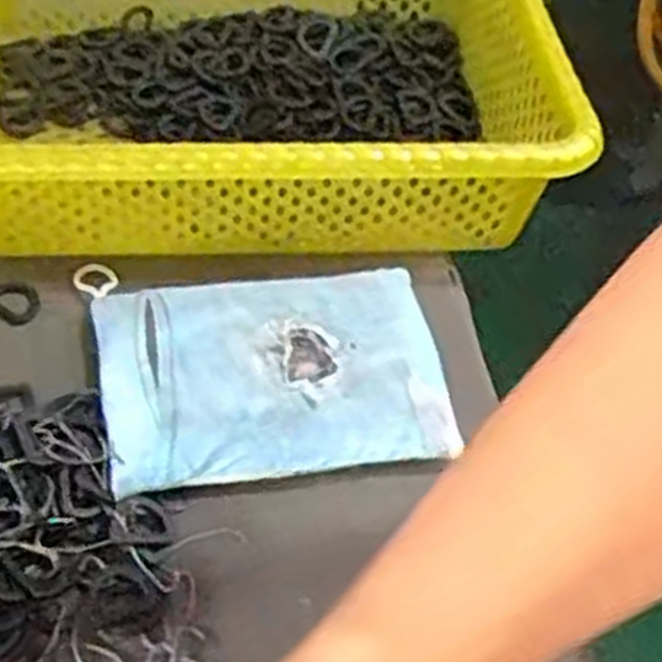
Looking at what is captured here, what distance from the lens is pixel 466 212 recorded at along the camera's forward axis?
1.882ft

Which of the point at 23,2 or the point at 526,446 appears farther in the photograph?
the point at 23,2

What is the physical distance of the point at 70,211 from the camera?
1.736 ft

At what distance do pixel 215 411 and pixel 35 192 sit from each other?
0.14m

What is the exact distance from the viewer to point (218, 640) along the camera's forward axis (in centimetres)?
42.6

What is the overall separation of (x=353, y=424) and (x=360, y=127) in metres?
0.24

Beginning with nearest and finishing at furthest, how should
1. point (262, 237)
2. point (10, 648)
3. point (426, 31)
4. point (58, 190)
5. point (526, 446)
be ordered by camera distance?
point (526, 446)
point (10, 648)
point (58, 190)
point (262, 237)
point (426, 31)

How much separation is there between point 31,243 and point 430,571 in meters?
0.34

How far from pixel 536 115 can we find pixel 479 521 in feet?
1.23

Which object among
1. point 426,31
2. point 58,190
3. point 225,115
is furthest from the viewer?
point 426,31

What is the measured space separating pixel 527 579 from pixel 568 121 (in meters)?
0.35

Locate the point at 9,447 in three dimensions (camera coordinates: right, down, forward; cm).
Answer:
(-14.4, 5.2, 45.9)

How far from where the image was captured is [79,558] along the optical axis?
1.430 ft

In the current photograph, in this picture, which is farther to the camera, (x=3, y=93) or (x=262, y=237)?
(x=3, y=93)

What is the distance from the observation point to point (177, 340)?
496 millimetres

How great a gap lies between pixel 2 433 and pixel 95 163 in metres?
0.14

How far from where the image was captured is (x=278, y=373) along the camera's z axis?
0.49 meters

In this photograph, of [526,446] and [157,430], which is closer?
[526,446]

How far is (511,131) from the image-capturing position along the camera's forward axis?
2.071 ft

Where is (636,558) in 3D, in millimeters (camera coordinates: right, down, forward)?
(79, 59, 278)

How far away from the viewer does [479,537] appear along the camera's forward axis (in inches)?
11.14

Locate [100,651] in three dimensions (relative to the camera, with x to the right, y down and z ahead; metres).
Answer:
(-0.093, 0.130, 0.416)

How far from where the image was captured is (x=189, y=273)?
0.59 m
